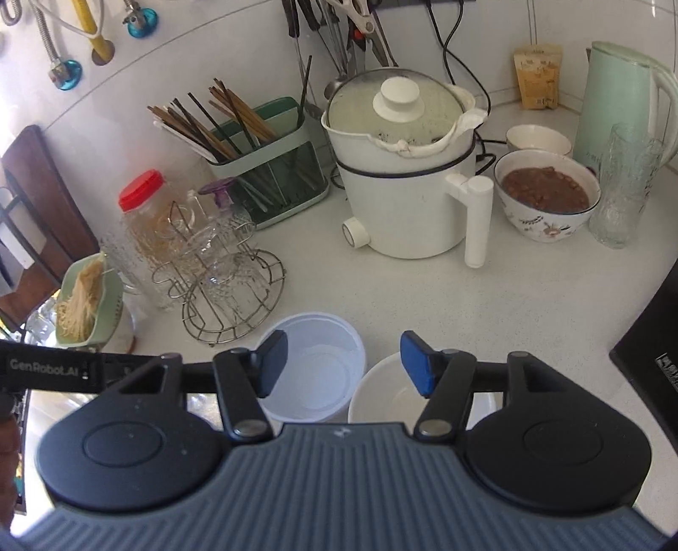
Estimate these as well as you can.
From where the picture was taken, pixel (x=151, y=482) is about 36 mm away.
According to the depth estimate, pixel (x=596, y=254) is 319 mm from the camera.
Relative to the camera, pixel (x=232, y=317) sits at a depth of 397 mm.
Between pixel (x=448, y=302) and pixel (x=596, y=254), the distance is 227 mm.
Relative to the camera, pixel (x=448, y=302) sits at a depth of 339 mm.
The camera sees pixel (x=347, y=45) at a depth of 378 mm.
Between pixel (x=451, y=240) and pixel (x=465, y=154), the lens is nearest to pixel (x=465, y=154).
